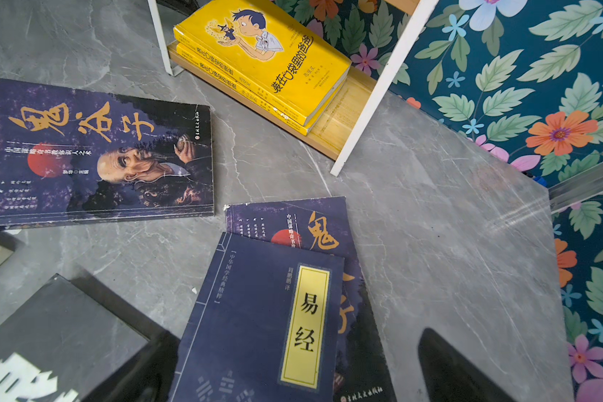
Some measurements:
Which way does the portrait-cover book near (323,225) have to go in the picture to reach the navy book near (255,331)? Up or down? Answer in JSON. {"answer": "down"}
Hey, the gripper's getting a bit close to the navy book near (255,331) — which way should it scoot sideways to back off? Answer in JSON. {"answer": "right"}
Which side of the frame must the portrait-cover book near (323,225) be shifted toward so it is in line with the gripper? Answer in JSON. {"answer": "left"}
